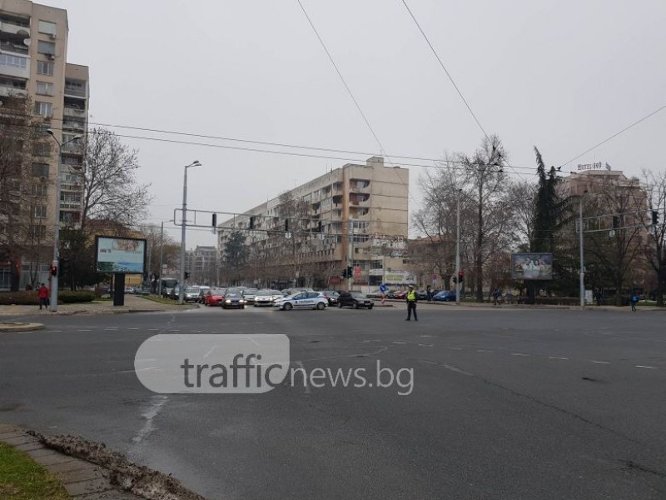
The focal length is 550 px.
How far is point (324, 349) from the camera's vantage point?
48.4 ft

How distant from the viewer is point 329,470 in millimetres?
5277

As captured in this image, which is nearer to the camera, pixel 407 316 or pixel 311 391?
pixel 311 391

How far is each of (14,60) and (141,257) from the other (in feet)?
129

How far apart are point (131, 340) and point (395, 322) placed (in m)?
13.1

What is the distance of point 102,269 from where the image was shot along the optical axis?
38.0 m

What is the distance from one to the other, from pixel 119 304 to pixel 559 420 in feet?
121

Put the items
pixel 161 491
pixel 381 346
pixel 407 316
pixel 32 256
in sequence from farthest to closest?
pixel 32 256 > pixel 407 316 > pixel 381 346 > pixel 161 491

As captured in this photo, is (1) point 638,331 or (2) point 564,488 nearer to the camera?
(2) point 564,488

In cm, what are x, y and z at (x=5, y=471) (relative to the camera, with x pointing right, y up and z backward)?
(-275, -185, -466)

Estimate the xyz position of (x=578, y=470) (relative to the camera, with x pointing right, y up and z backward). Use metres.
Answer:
(2.35, -2.11, -5.31)

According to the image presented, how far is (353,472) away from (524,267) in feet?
176

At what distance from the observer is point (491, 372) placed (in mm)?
11320

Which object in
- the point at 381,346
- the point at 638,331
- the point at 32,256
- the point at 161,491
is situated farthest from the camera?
the point at 32,256

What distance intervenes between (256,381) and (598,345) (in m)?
11.7

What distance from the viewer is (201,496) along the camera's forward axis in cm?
457

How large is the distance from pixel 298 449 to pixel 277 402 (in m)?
2.38

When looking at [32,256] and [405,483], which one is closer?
[405,483]

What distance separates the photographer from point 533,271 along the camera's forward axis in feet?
181

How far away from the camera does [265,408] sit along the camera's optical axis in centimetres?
789

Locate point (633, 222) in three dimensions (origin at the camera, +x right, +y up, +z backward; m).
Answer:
(31.38, 2.91, -57.84)

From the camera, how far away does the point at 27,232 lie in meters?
42.2

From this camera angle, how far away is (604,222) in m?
59.8
